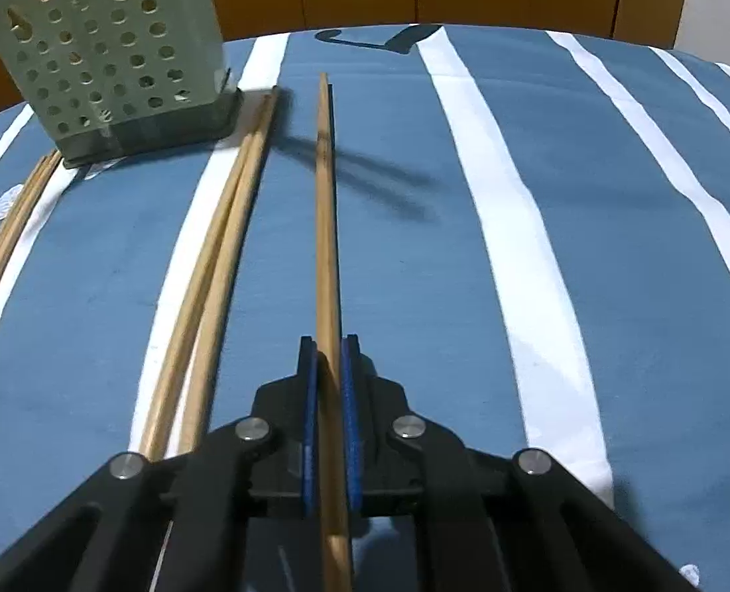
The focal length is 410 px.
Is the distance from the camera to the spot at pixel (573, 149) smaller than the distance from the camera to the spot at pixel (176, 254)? no
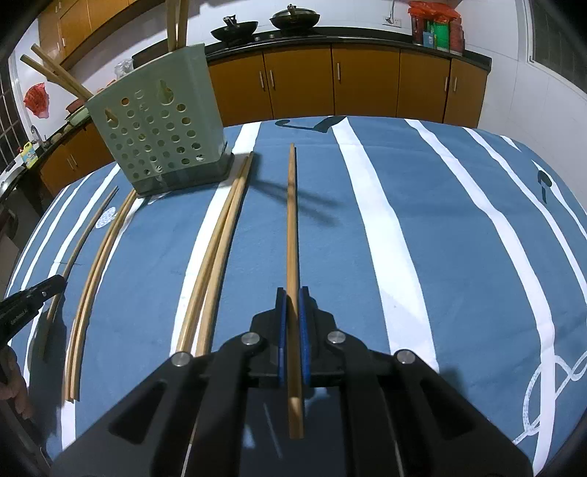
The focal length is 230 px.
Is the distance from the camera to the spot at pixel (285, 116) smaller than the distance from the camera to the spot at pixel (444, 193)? no
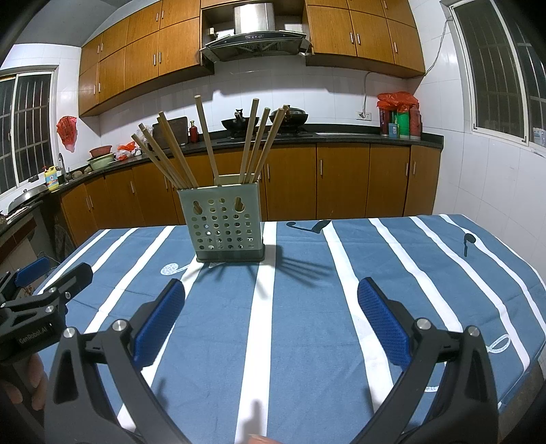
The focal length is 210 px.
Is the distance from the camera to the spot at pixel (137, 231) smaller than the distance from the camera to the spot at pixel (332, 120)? yes
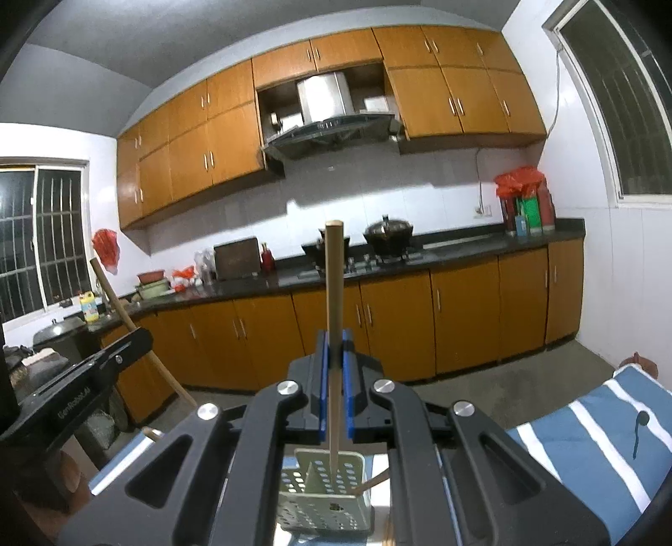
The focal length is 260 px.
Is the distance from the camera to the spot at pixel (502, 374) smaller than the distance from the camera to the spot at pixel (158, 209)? yes
